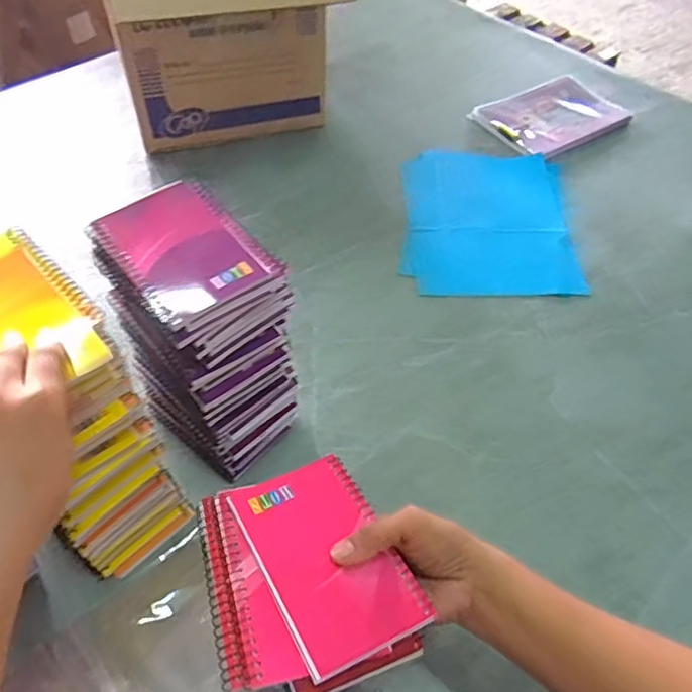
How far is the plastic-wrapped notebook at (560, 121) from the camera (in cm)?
95.6
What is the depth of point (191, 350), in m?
0.48
